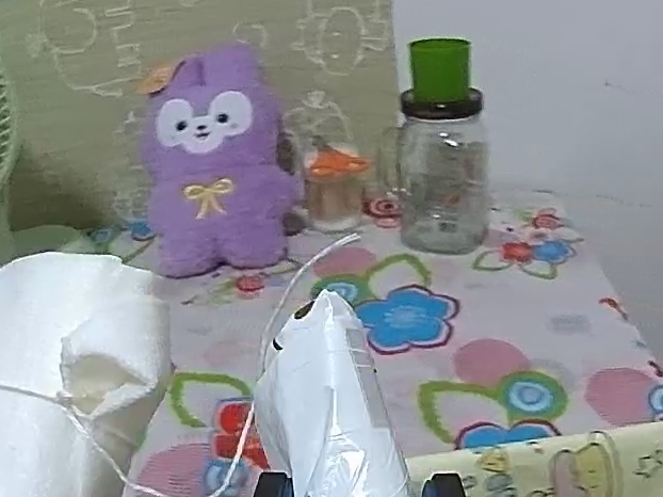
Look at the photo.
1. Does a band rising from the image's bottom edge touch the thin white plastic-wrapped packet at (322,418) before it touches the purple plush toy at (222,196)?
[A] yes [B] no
A
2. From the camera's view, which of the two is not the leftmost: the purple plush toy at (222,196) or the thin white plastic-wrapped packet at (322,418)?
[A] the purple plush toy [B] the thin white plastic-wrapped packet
B
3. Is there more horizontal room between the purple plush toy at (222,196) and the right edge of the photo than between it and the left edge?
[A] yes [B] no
A
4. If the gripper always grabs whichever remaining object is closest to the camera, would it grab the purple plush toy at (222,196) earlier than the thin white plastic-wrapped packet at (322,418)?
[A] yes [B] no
B
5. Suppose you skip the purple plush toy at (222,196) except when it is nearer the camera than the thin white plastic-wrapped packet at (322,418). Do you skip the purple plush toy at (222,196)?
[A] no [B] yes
B
